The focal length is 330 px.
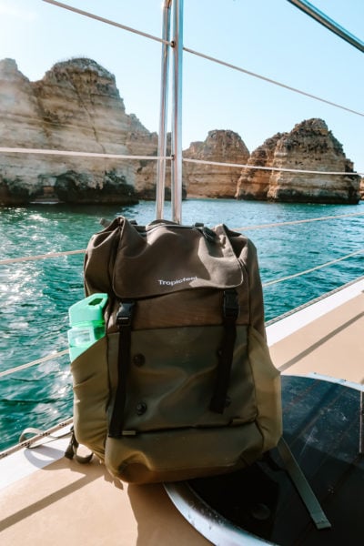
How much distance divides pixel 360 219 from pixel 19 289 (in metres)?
21.5

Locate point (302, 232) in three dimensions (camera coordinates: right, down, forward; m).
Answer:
(5.04, -1.69, 13.70)

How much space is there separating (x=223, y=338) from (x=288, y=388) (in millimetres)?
407

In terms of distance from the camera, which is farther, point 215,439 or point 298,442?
point 298,442

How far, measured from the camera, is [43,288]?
4562 mm

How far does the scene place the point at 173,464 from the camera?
19.9 inches

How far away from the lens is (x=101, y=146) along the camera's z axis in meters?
20.8

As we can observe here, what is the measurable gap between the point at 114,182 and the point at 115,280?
2151 centimetres

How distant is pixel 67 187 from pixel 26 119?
403 cm

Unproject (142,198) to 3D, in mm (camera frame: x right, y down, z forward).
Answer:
(-4295, -8047, 35562)

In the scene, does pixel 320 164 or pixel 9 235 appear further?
pixel 320 164

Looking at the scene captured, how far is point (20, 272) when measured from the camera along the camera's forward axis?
5.48 meters

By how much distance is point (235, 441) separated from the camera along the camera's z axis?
53cm

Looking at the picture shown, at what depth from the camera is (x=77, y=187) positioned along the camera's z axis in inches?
755

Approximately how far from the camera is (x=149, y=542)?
521mm

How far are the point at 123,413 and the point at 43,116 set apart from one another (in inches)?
858

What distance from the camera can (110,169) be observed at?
67.1 ft

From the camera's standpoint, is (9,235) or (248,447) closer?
(248,447)

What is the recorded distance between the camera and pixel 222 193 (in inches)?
1738

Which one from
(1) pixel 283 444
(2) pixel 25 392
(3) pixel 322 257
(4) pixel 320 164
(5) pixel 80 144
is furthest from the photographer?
(4) pixel 320 164

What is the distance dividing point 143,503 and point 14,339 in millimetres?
2644

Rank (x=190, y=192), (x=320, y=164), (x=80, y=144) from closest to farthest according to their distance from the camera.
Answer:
(x=80, y=144)
(x=320, y=164)
(x=190, y=192)

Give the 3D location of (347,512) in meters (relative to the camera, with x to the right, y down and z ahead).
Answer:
(0.26, 0.37, 0.51)
